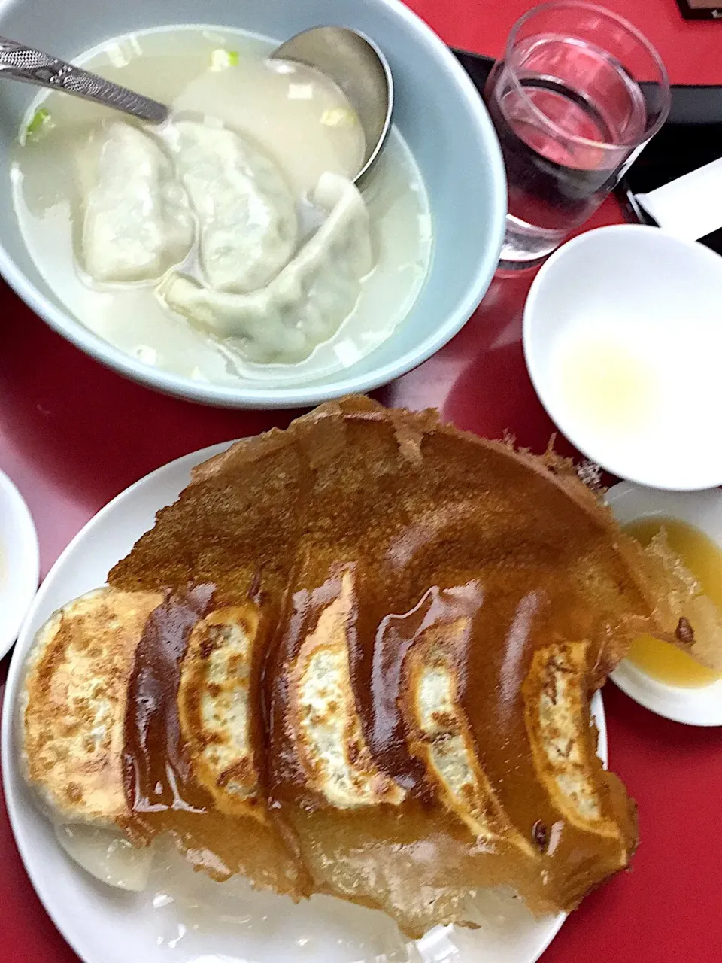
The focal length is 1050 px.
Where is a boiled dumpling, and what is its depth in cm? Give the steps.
Position in the image: (294, 289)
Opposite edges: (219, 335), (368, 231)
Size in the image = √((368 − 219)² + (335 − 231)²) = 182 px
Real size ≈ 6.7 cm
Distance = focal length × real size / size in the image = 1050 × 6.7 / 182 = 38.7 cm
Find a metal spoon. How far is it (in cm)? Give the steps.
Position in the image: (350, 77)
Opposite edges: (313, 27), (388, 131)
Size in the image = √((388 − 313)² + (131 − 27)²) = 128 px
Real size ≈ 4.9 cm
Distance = focal length × real size / size in the image = 1050 × 4.9 / 128 = 40.2 cm
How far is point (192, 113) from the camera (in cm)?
40.7
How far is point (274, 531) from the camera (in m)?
0.34
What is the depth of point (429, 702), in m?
0.33
